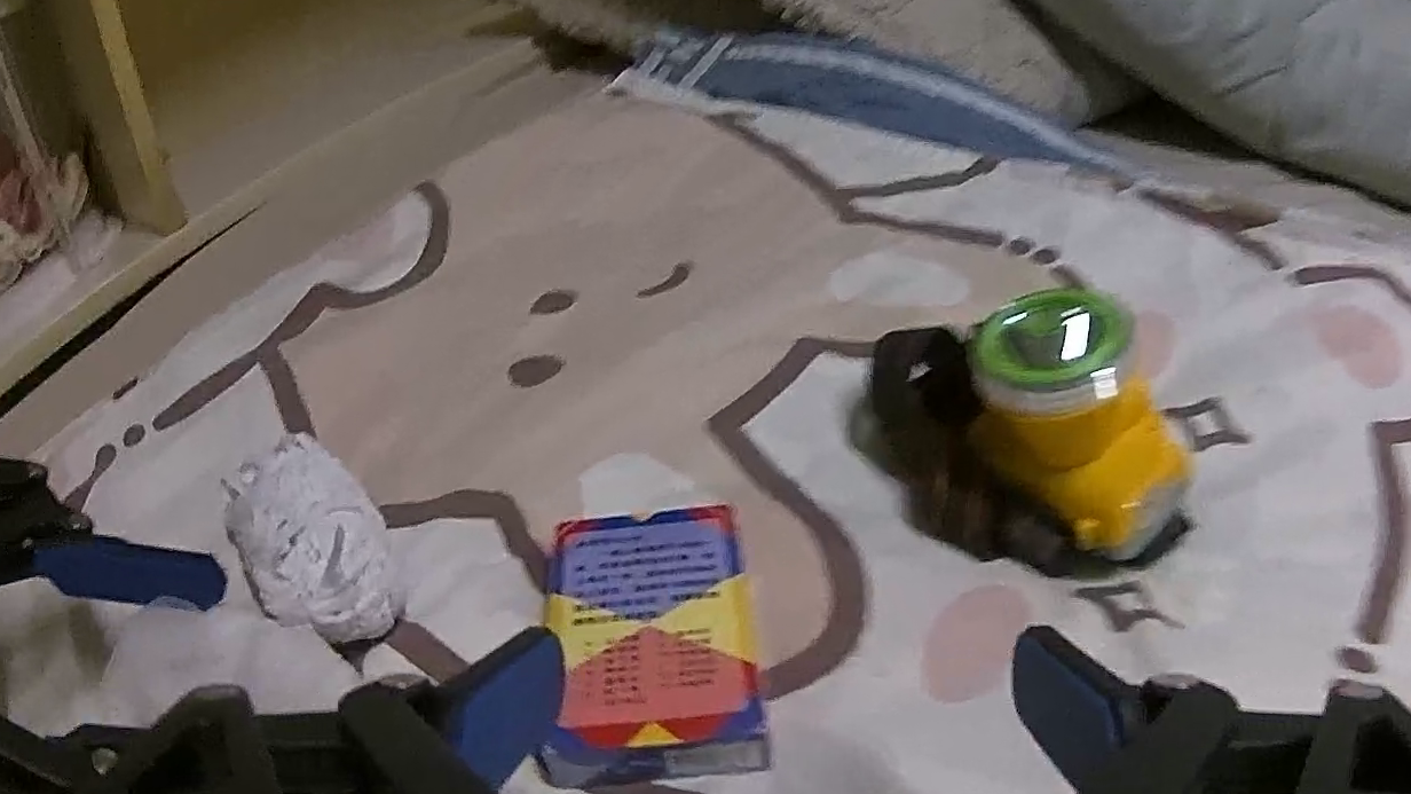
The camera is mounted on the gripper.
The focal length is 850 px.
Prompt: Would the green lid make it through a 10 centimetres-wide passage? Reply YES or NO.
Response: YES

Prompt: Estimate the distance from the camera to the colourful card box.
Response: That's 24.4 centimetres.

